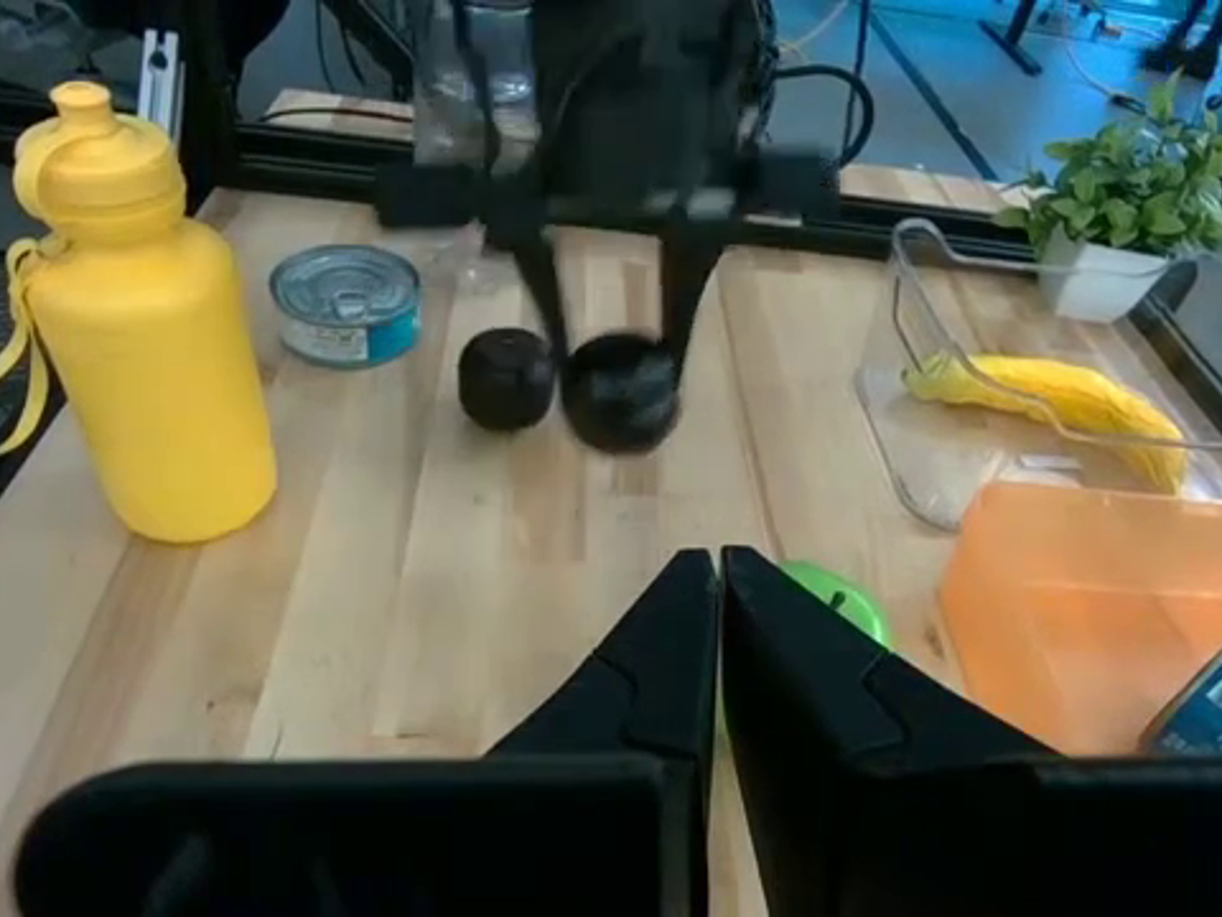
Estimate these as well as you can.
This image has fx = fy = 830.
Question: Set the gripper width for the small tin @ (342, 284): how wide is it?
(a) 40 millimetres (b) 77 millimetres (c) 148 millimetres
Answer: b

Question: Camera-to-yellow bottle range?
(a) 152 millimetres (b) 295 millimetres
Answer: b

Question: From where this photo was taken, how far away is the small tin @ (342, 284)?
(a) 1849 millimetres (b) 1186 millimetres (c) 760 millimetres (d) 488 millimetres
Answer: d

